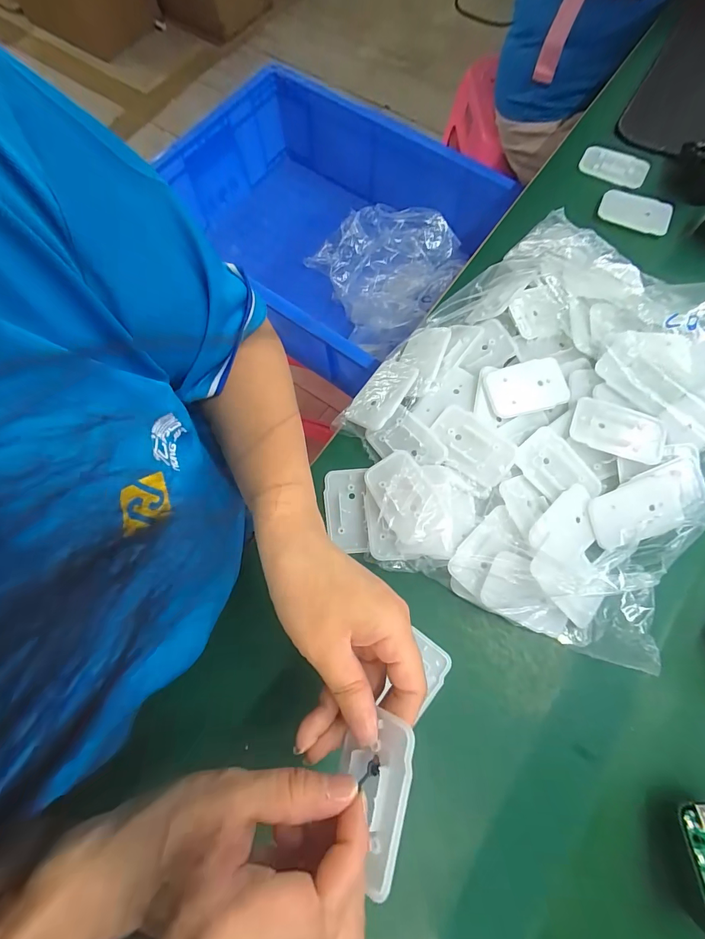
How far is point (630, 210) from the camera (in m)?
0.40
